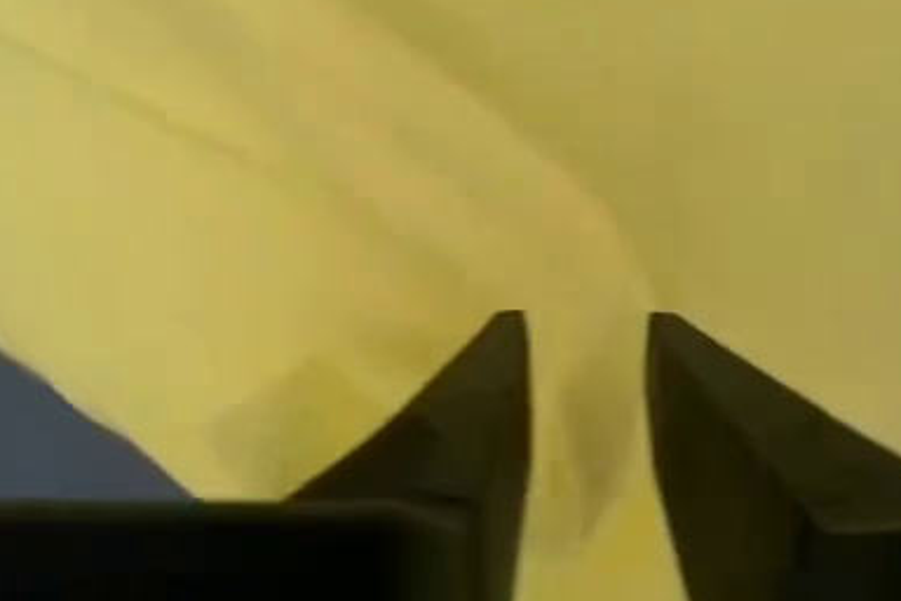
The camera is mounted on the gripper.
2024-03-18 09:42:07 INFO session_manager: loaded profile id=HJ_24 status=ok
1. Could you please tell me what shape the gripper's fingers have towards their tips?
The fingers taper towards narrow, blunt tips.
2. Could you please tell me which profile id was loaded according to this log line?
HJ_24
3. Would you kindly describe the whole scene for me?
A yellow, fabric-like surface with soft folds fills most of the view. Two dark gripper fingers reach in from the bottom, with a fold of the material showing between them. A patch of bluish-grey is visible at the lower left.
4. How far into the scene is the yellow cloth @ (576, 264), counting from the camera? In inches, please. Digits only.
6.2
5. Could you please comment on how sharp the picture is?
The picture is rather soft and blurry, with little fine detail.
